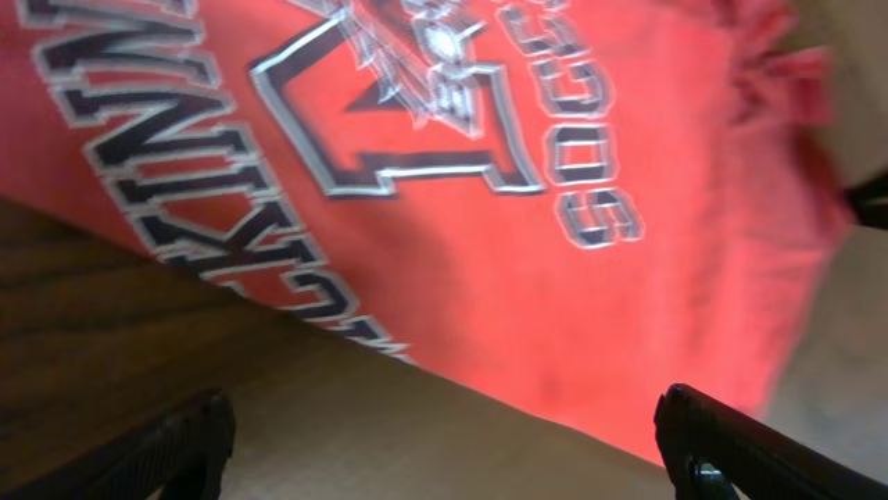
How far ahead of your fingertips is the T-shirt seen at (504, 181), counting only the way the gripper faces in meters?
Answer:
Something like 0.133 m.
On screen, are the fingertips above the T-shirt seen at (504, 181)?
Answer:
No.
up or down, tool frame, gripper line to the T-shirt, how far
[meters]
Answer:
Should be 0.009 m up.
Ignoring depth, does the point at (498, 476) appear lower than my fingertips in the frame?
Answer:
Yes.
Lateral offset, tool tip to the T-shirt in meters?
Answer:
Should be 0.027 m right.
